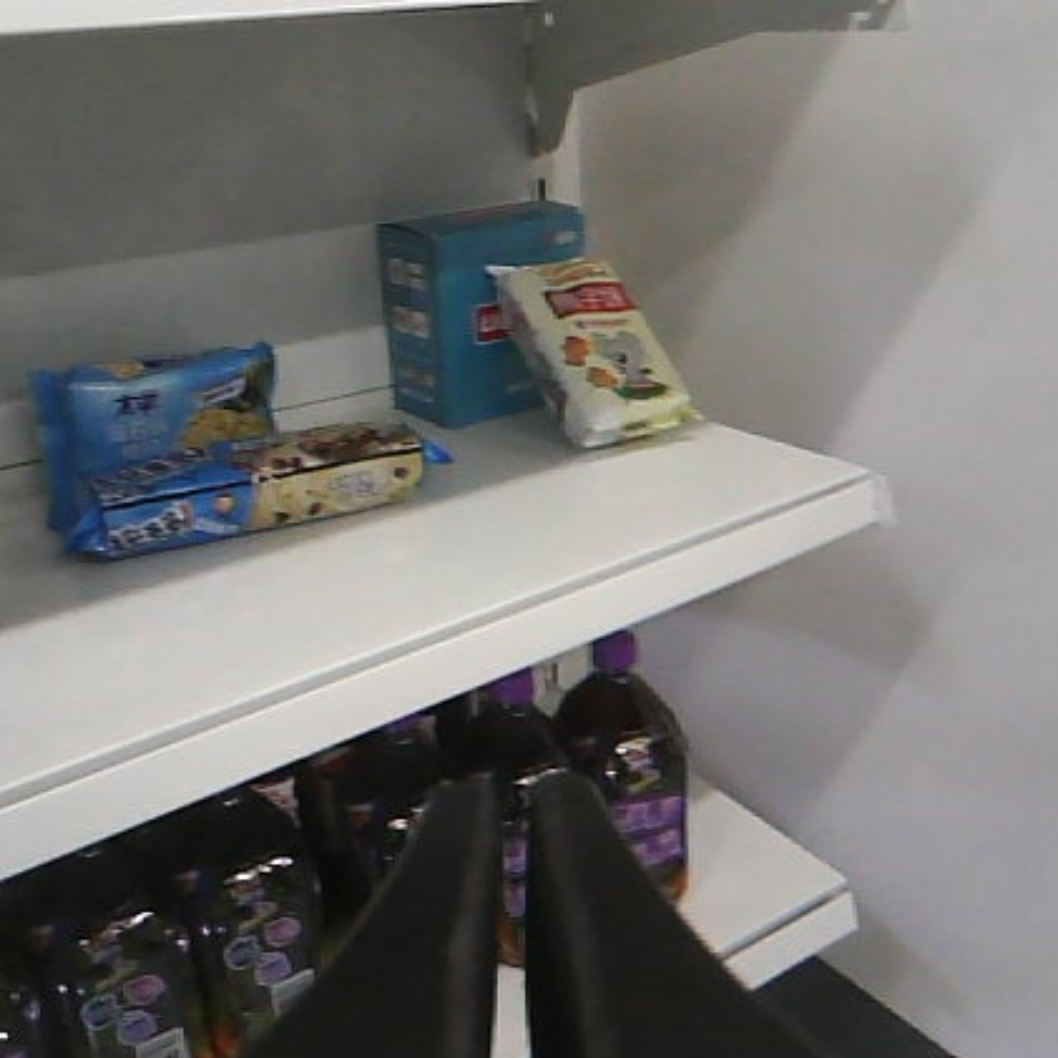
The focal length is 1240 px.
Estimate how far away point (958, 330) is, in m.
0.92
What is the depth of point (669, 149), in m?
1.08
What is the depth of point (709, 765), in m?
1.28
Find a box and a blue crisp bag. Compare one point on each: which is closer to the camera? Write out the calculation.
Box: pixel (458, 365), depth ≈ 91.6 cm
Blue crisp bag: pixel (121, 413), depth ≈ 78.5 cm
Compare the depths: 78.5 < 91.6
Closer to the camera: blue crisp bag
